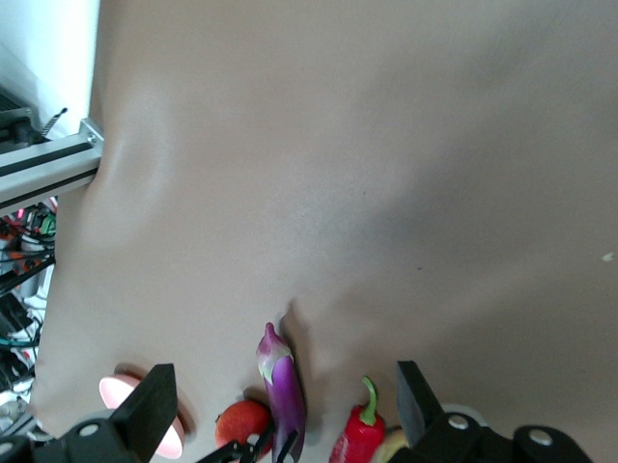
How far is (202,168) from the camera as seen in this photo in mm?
358

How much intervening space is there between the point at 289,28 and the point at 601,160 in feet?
0.708

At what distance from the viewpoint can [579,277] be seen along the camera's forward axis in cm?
25.2

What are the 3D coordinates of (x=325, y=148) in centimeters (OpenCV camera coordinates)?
(1.1, -6.6, 29.1)

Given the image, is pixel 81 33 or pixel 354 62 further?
pixel 81 33

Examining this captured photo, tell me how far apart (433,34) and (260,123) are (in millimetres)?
145

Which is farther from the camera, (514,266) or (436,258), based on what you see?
(436,258)

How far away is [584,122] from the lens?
0.212m

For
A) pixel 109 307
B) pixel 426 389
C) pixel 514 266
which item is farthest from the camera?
pixel 109 307

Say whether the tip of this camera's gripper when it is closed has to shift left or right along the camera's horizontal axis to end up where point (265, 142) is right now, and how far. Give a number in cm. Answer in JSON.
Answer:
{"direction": "left", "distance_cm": 2.8}

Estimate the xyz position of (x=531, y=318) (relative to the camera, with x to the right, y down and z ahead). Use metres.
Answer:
(0.167, 0.065, 0.281)

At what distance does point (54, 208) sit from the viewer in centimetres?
52.7

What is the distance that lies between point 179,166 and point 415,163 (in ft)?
0.760

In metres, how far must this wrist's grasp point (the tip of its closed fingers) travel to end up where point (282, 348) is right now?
0.261

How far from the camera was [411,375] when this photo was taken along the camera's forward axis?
133mm

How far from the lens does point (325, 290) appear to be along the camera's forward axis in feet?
1.182

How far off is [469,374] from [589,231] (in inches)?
6.38

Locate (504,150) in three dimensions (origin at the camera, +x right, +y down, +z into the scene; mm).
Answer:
(123, -52, 237)

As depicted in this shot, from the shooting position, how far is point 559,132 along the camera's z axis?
0.720ft

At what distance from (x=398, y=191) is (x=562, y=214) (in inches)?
4.22

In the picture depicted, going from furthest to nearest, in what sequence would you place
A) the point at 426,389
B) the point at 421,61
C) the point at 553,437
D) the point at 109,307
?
the point at 109,307
the point at 421,61
the point at 426,389
the point at 553,437

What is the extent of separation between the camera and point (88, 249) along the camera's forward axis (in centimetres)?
52.4

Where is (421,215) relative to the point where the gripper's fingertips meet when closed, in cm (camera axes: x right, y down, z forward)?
(9.4, -7.3, 11.8)

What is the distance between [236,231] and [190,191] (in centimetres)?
6.2

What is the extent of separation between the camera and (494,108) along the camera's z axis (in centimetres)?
22.9

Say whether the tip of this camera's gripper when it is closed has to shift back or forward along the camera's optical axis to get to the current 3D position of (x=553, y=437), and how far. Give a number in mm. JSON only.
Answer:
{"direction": "back", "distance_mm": 70}

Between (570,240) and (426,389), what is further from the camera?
(570,240)
